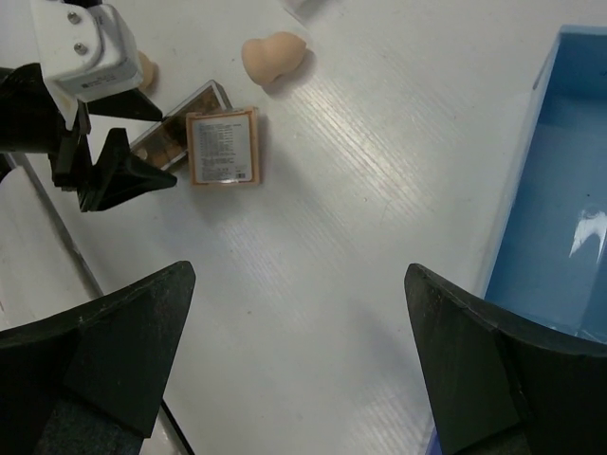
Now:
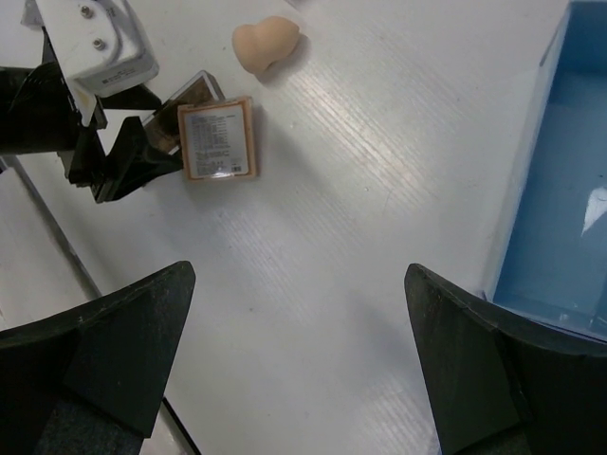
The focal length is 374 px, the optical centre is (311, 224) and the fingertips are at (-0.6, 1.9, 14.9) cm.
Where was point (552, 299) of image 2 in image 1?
[539, 311]
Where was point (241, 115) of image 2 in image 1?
[247, 124]
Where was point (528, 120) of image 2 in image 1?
[521, 140]
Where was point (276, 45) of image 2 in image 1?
[283, 58]
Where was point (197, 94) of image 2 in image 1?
[205, 102]
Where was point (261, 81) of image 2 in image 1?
[267, 92]
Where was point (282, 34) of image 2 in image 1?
[289, 49]
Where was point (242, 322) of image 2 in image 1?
[240, 325]
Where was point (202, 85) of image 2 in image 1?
[210, 94]
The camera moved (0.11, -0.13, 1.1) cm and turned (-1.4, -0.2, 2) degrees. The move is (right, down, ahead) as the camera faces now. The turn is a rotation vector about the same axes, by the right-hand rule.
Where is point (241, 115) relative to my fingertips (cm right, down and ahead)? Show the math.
In image 1: (247, 124)
Lens distortion: small
Corrected for the turn = (247, 124) rotated by (1.4, 0.2, -2) degrees = (244, 117)
Disparity in x = 244 − 241 = 3 px, too small to triangulate
Depth by eye ≈ 31.8 cm
Right of the camera = (x − centre x) × depth ÷ focal length = (241 − 311) × 31.8 ÷ 374 = -6.0 cm
Down from the camera = (y − centre y) × depth ÷ focal length = (115 − 224) × 31.8 ÷ 374 = -9.3 cm
From the fingertips = (right, down, depth) − fingertips = (-6.0, -9.3, 31.8) − (-0.6, 1.9, 14.9) = (-5.4, -11.2, 16.9) cm
Between the fingers? no
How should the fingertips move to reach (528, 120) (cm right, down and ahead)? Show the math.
In image 1: (521, 140)
Lens distortion: small
Corrected for the turn = (521, 140) rotated by (1.4, 0.2, -2) degrees = (521, 123)
Disparity in x = 521 − 528 = -7 px, too small to triangulate
Depth by eye ≈ 25.0 cm
Right of the camera ≈ 14.7 cm
Down from the camera ≈ -7.1 cm
From the fingertips = (right, down, depth) − fingertips = (14.7, -7.1, 25.0) − (-0.6, 1.9, 14.9) = (15.3, -9.0, 10.1) cm
Between the fingers? no
